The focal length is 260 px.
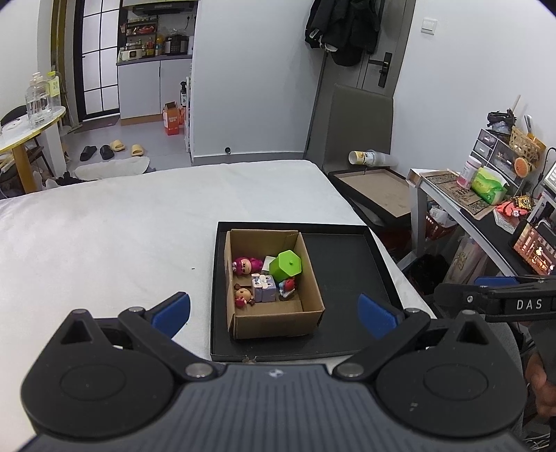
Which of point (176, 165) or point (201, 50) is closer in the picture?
point (201, 50)

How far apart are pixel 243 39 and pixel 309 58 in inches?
20.10

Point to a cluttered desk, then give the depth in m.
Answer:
(479, 201), 0.564 m

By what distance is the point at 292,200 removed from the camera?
84.4cm

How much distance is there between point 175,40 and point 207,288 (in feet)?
9.867

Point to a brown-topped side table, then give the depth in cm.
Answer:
(378, 187), 106.4 cm

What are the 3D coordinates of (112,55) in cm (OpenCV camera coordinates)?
(-197.1, -216.6, 210.7)

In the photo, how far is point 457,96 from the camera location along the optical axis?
77.3cm

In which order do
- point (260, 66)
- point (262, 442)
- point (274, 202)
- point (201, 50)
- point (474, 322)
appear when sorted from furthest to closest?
1. point (260, 66)
2. point (201, 50)
3. point (274, 202)
4. point (474, 322)
5. point (262, 442)

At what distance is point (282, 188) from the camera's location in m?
0.891

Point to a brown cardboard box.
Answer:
(278, 322)

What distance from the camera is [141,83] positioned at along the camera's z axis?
218.9 cm

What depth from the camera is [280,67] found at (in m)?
1.599

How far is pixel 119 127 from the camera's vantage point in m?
2.358

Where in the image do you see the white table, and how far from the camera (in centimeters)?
(104, 225), 63.5 centimeters

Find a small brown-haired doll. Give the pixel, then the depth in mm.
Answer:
[242,294], 501 mm

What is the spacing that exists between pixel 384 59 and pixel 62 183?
229.5 centimetres

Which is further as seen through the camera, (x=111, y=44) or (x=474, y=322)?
(x=111, y=44)

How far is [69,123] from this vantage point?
230.0 cm

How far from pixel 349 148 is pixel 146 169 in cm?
143.1

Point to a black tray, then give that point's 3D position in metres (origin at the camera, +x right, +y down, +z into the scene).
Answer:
(347, 264), at (0.188, 0.078, 0.653)

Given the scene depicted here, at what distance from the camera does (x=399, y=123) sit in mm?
1145

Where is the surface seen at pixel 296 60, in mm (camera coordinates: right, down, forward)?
(154, -1262, 1584)
